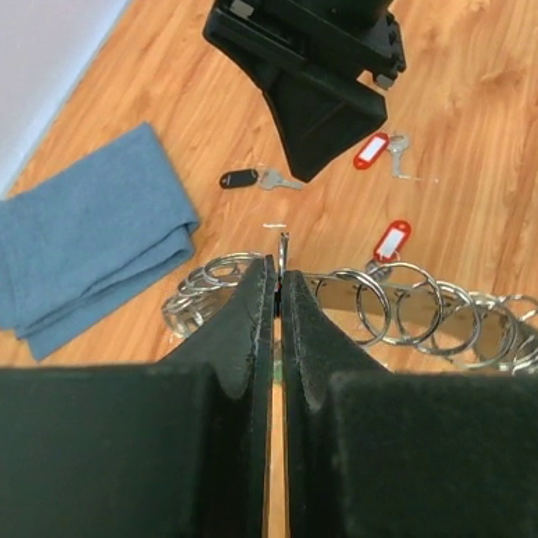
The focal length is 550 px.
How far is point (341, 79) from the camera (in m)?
0.268
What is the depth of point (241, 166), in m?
0.631
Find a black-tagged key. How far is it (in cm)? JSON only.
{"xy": [242, 177], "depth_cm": 61.7}
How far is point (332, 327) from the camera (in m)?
0.098
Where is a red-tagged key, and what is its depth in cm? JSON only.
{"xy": [398, 232], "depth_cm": 52.2}
